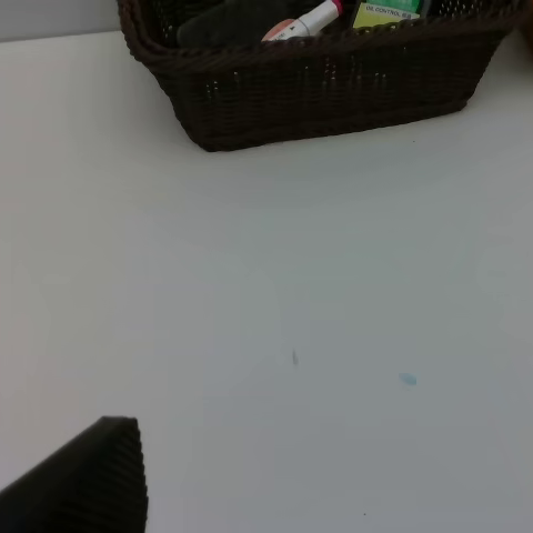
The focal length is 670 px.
I need the distance from the fingertips to the dark brown basket seen at <323, 89>. (in inches)

16.4 inches

